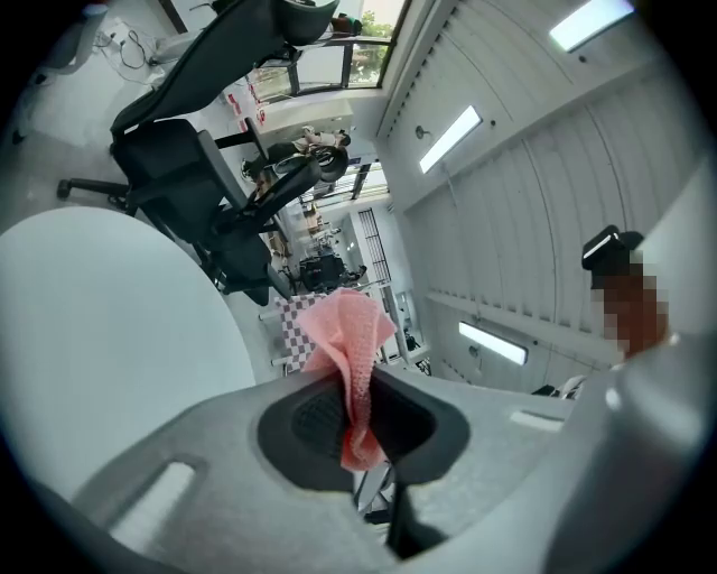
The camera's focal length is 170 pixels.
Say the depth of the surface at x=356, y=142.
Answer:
~110.8 in
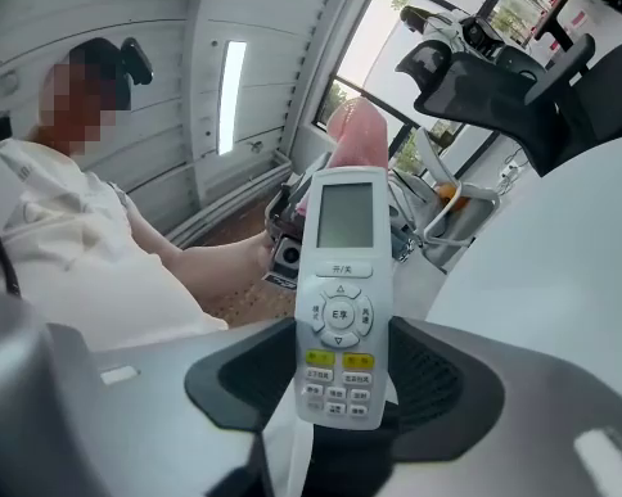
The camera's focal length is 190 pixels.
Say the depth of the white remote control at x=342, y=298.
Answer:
~3.7 in
